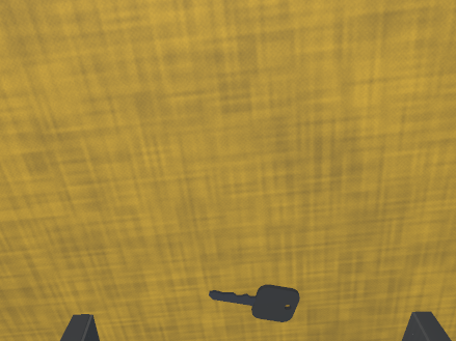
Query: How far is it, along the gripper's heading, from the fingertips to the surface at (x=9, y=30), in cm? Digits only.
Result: 8.1
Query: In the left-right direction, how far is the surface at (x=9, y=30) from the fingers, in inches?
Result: left by 3.6
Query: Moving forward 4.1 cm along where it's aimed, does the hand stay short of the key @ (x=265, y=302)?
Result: Yep
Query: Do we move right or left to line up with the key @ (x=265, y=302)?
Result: right
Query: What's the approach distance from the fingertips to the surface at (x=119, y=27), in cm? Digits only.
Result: 8.1
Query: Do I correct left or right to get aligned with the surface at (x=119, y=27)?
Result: left
